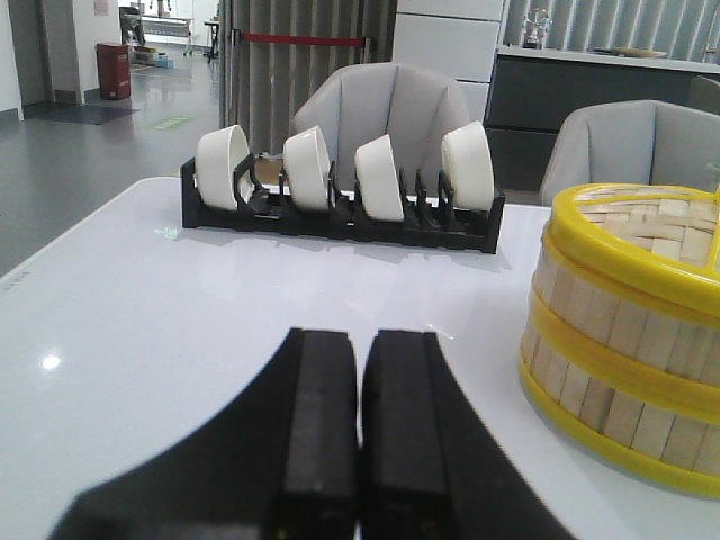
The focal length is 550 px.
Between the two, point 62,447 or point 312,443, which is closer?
point 312,443

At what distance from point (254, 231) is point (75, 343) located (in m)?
0.292

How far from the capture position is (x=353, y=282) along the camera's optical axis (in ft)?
1.968

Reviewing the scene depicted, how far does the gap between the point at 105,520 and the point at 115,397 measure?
1.224 ft

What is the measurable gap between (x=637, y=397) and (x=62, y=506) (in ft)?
1.135

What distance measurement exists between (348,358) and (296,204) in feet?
2.032

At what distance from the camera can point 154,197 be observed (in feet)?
2.638

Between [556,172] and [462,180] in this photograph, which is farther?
[556,172]

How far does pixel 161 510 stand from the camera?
0.063m

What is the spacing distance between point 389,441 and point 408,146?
1.437 metres

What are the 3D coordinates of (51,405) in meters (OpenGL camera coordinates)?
(-0.213, -0.110, -0.382)

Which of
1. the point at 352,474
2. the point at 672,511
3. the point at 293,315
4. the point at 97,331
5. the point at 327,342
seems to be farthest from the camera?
the point at 293,315

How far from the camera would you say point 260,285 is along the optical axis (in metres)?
0.576

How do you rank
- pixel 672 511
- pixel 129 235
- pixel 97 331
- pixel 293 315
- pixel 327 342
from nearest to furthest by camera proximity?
pixel 327 342, pixel 672 511, pixel 97 331, pixel 293 315, pixel 129 235

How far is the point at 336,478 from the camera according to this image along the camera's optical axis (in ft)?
0.247

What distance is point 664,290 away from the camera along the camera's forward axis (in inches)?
12.75

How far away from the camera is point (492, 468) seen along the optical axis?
77mm

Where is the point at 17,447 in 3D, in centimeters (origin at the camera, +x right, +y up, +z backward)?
(-21.3, -12.5, -34.4)

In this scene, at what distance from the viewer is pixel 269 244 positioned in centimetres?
67.8

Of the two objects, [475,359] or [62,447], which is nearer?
[62,447]

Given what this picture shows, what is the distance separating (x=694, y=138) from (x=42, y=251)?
1076 mm

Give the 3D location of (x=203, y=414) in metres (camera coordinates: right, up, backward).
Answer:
(-0.110, -0.118, -0.385)

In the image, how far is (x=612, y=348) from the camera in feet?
1.173
